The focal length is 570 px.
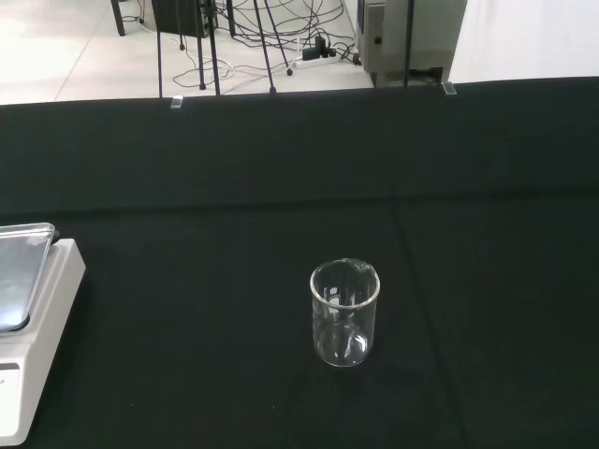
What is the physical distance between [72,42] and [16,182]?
2.492m

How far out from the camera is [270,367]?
1.947ft

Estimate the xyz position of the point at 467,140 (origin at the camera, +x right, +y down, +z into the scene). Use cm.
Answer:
(26.5, -13.6, 92.1)

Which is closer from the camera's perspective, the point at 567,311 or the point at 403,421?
the point at 403,421

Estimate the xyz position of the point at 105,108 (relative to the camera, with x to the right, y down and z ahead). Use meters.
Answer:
(-0.340, -0.202, 0.996)

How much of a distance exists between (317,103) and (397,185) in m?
0.266

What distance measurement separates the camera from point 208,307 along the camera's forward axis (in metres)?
0.656

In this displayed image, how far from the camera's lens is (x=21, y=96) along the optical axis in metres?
2.573

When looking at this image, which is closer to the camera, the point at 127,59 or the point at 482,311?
the point at 482,311

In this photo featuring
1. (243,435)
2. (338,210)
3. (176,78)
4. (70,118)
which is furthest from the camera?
(176,78)

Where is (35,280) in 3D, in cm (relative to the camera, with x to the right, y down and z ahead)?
(-27.8, 5.7, 60.0)

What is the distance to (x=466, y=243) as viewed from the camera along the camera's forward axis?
736mm

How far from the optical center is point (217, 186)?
0.828m

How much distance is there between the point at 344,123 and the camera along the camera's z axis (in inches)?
37.96

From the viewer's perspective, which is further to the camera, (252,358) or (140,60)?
(140,60)

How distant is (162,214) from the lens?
781mm

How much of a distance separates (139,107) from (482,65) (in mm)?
1231

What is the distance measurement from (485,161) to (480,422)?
17.66 inches

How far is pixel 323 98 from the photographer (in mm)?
1028

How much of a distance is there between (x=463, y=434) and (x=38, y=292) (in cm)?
45.1

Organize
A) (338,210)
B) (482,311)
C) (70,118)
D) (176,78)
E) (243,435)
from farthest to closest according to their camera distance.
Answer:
1. (176,78)
2. (70,118)
3. (338,210)
4. (482,311)
5. (243,435)

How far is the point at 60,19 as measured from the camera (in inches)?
128.60

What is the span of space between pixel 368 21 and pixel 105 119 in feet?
5.218
